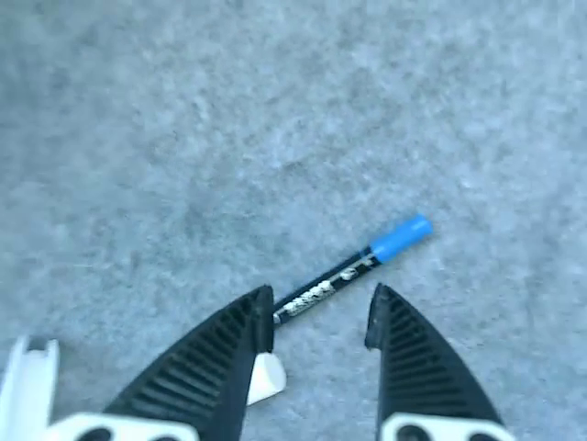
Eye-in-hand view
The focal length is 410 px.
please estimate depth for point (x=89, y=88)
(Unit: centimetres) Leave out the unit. 17.1
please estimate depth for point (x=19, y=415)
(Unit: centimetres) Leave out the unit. 19.5
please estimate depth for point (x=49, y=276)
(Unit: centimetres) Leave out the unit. 20.7
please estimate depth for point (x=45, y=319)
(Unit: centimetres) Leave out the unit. 21.7
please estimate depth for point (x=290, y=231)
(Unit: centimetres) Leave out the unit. 18.3
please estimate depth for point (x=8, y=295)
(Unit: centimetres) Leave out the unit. 21.4
